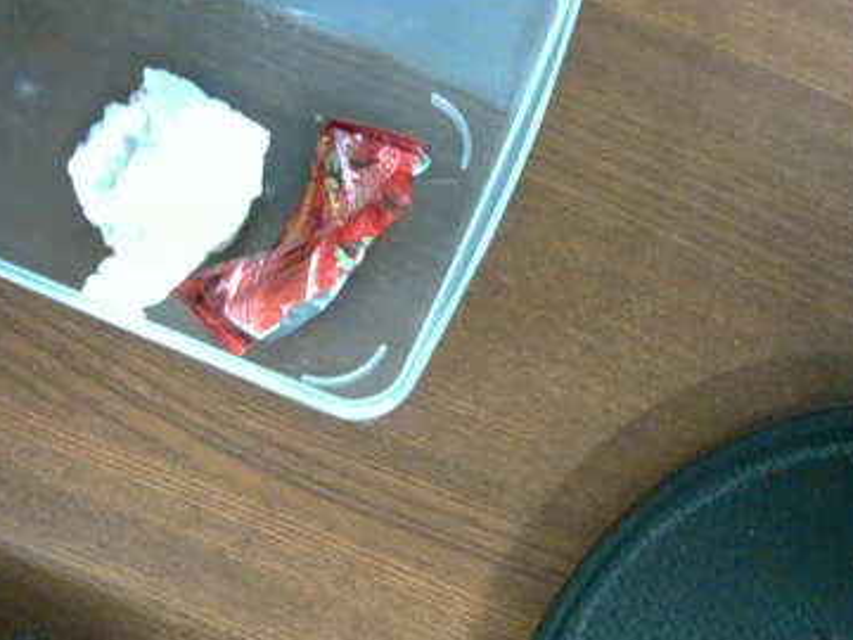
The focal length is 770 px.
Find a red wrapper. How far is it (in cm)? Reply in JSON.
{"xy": [254, 295], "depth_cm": 29.7}
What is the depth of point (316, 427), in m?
0.324
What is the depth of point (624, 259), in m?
0.345
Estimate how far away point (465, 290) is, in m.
0.337
